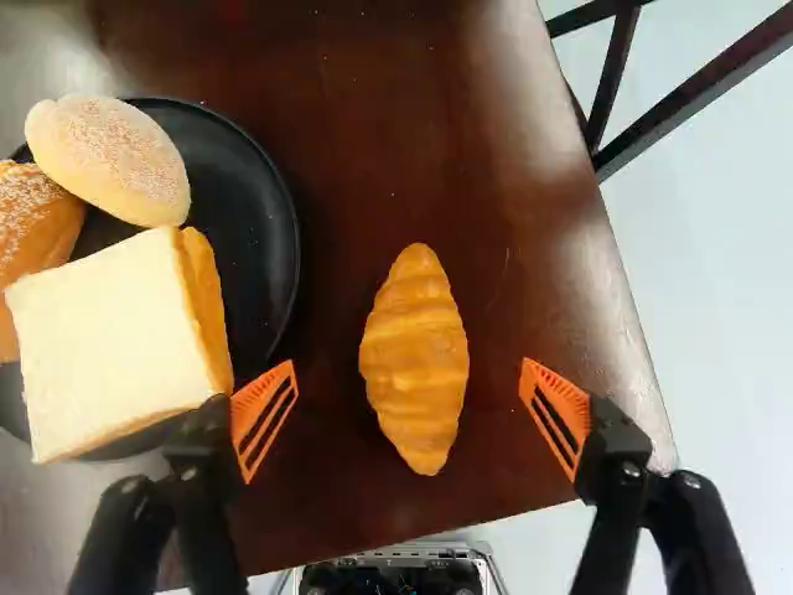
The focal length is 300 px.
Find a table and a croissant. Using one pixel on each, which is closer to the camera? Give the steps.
Table: pixel (373, 136), depth ≈ 23.3 cm
Croissant: pixel (414, 358), depth ≈ 16.6 cm
Compare the depths: 16.6 < 23.3
Answer: croissant
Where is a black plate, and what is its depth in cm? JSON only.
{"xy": [255, 231], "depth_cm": 21.4}
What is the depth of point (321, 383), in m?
0.207
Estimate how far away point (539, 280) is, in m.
0.220
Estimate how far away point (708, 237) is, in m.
1.003
